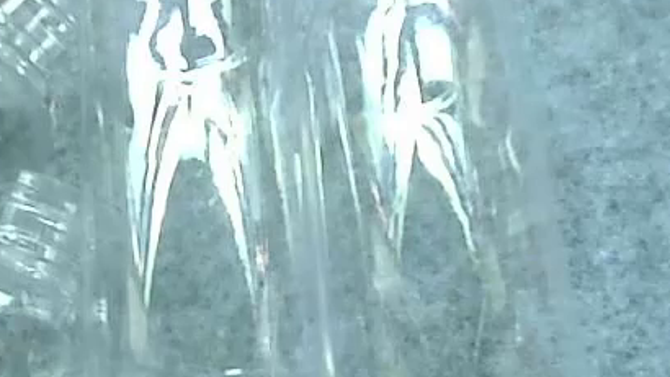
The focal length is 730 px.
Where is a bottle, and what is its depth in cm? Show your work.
Location: (209, 284)
Opposite edges: (94, 153), (302, 147)
Span in the image = sqrt((302 - 94)^2 + (153 - 147)^2) = 208 px
Physical span: about 4.6 cm
Depth = focal length * physical span / span in the image = 730 * 4.6 / 208 = 16.1 cm
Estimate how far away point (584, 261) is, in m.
0.147
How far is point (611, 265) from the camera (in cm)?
14.7
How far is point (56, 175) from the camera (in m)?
0.163
